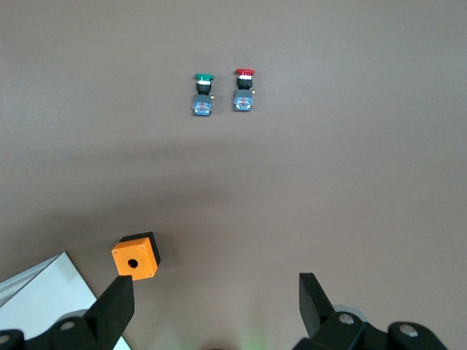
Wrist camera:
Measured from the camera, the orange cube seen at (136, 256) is 23.1 in away.
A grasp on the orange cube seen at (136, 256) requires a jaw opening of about 3.6 in.
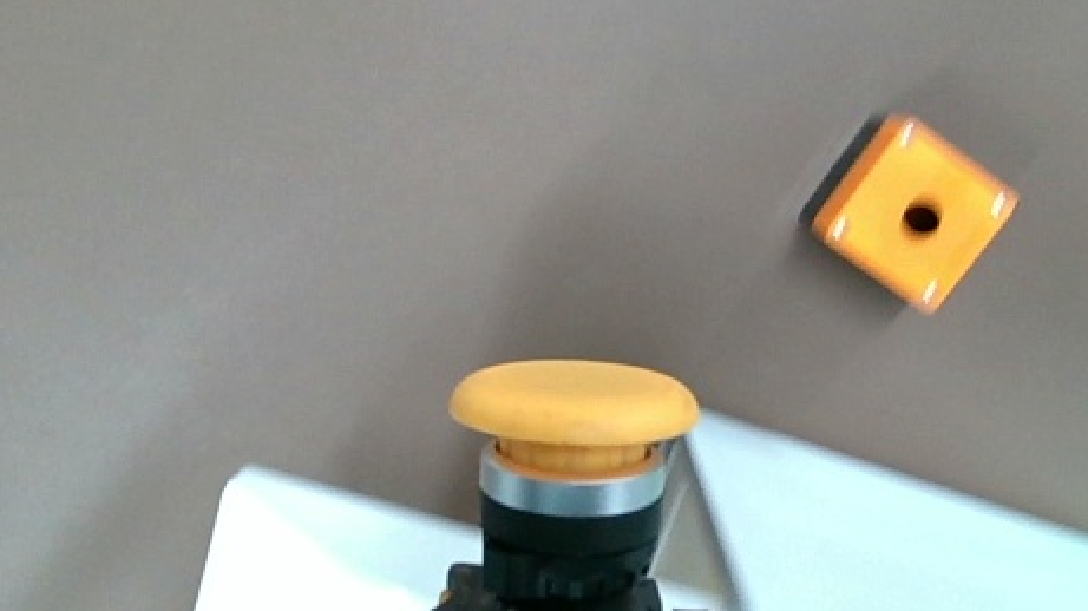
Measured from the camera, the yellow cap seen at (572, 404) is 5.5 in away.
